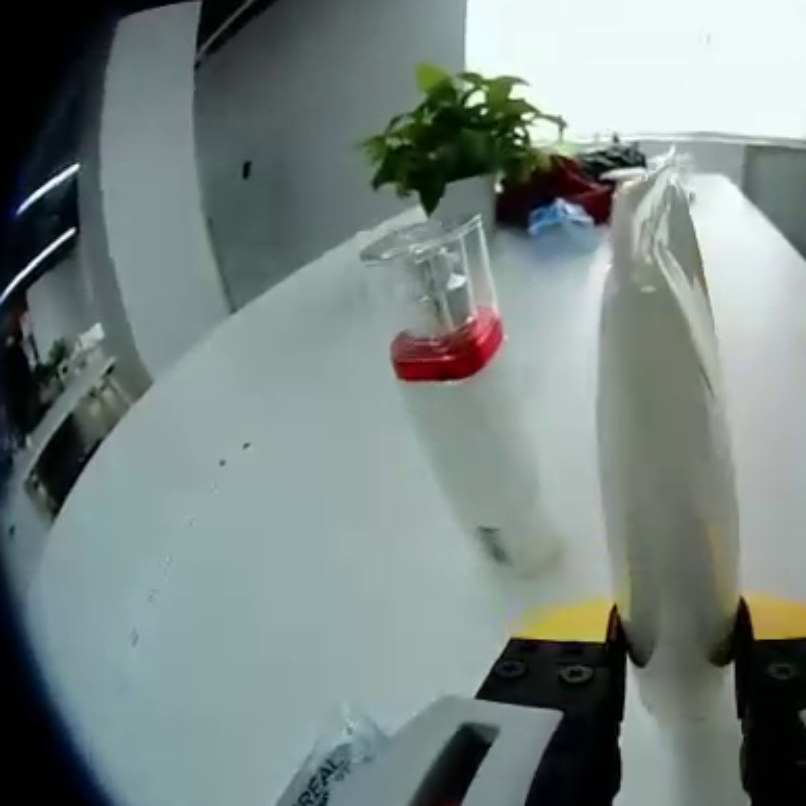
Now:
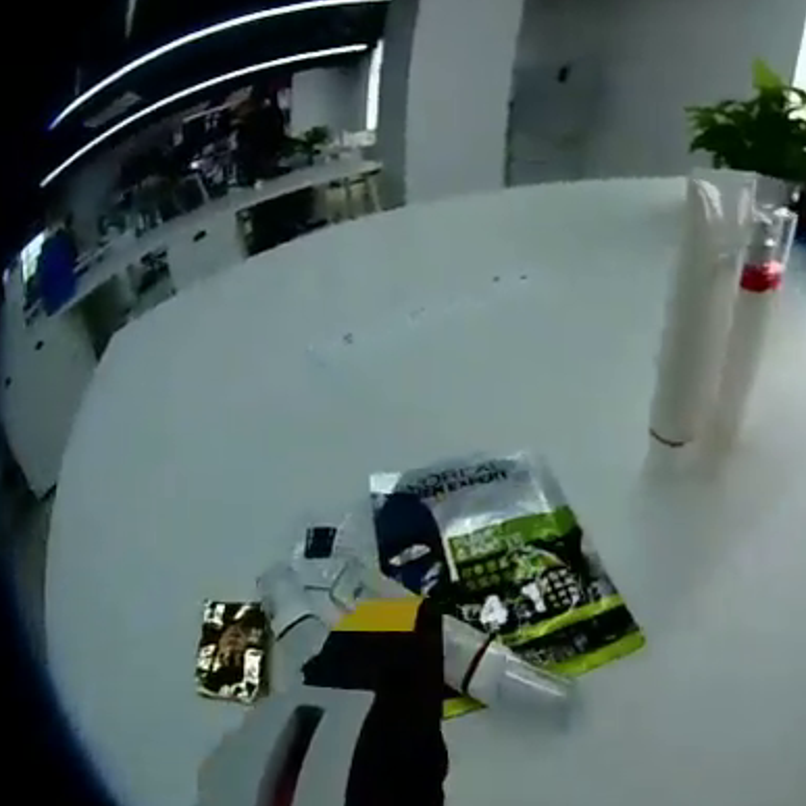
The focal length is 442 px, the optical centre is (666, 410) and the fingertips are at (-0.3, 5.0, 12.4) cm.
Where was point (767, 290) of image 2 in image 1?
[490, 357]
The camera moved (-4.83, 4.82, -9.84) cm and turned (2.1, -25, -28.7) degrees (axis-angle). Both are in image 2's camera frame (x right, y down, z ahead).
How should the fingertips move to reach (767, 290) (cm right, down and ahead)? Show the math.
Match in image 1: (490, 357)
Lens distortion: small
Corrected for the turn = (490, 357) rotated by (-2.1, 25, 28.7) degrees = (724, 349)
Disparity in y = 349 - 290 = 59 px
Pixels from centre = 349 - 410 = -61 px
Depth = (focal length * move down - pixels from centre * move ahead) / disparity = (442 * 4.82 - (-61) * (-9.84)) / 59 = (2130.44 - 600.24) / 59 = 1530.2 / 59 = 25.9 cm
Right of the camera ~ 6.2 cm
Down from the camera ~ -7.3 cm
Offset = (right, down, depth) - fingertips = (6.2, -7.3, 25.9) - (-0.3, 5.0, 12.4) = (6.5, -12.3, 13.5) cm
Between the fingers? no
